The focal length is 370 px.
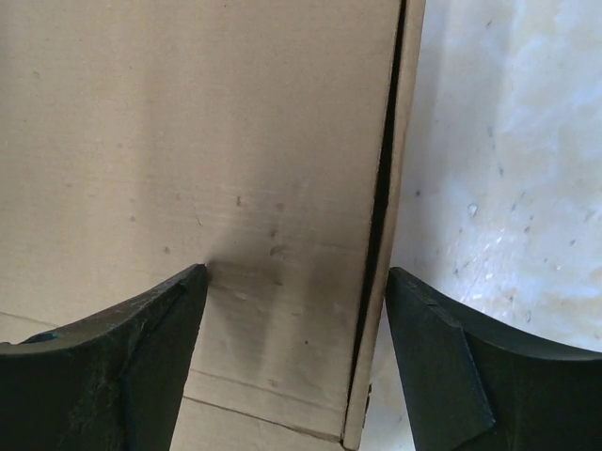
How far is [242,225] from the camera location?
0.149 meters

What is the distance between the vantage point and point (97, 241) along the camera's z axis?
0.165 metres

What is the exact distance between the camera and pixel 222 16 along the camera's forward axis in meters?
0.142

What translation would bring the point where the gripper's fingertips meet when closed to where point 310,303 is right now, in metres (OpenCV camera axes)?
(0.008, 0.010, -0.003)

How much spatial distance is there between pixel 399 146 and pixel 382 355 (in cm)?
11.1

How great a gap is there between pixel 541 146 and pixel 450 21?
0.235 feet

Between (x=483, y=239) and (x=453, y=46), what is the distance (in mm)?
92

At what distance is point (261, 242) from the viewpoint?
0.485 feet

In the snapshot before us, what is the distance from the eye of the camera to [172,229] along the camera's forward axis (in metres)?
0.156

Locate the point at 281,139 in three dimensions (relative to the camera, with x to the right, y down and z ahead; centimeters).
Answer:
(-0.7, -3.4, 14.2)

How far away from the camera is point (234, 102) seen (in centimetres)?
14.5

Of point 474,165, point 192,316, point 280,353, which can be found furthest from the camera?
point 474,165

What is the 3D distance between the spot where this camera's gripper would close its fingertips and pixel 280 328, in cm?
2.1

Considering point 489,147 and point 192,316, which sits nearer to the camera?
point 192,316

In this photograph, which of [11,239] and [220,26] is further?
[11,239]

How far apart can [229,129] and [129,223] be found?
0.061 m

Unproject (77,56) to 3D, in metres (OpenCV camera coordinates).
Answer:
(-0.097, -0.075, 0.158)

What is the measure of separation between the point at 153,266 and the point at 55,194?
5.9 cm

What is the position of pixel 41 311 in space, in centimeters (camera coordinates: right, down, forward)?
(-12.5, 4.0, 17.6)

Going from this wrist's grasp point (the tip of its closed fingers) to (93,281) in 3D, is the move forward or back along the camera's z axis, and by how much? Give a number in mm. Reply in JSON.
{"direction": "forward", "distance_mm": 19}

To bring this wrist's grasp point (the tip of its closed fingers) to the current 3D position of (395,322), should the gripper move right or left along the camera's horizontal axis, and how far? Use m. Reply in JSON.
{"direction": "right", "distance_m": 0.038}

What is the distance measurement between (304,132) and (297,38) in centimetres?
3.5

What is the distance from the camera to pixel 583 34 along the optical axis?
158mm

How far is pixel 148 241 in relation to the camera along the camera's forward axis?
0.522 ft

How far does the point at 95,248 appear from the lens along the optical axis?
6.52 inches

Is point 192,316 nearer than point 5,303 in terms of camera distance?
Yes

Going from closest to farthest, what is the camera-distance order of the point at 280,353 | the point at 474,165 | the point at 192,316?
the point at 192,316 → the point at 280,353 → the point at 474,165
